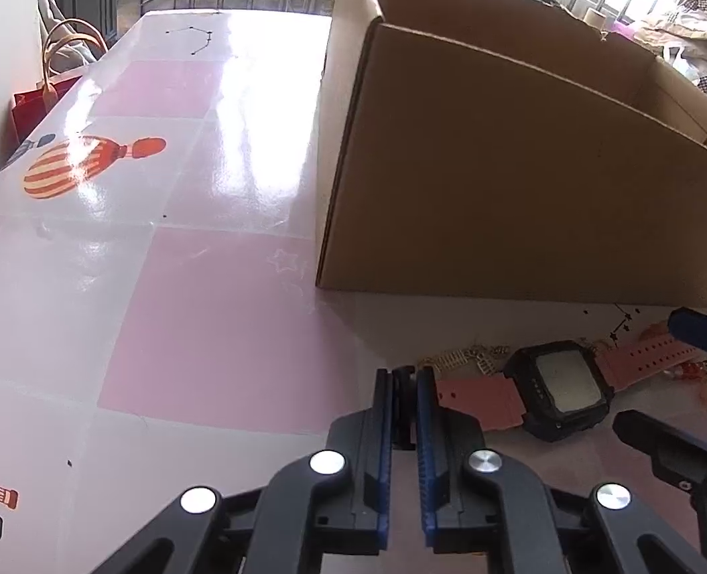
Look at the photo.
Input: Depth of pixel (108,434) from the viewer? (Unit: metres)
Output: Approximately 0.121 metres
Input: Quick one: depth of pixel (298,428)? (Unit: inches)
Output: Approximately 5.4 inches
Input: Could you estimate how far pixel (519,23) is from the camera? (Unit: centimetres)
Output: Approximately 25.5 centimetres
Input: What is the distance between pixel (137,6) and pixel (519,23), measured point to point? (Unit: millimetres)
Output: Approximately 1666 millimetres
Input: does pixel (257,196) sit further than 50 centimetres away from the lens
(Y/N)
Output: N
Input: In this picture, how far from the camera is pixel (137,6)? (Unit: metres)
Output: Approximately 1.205 metres
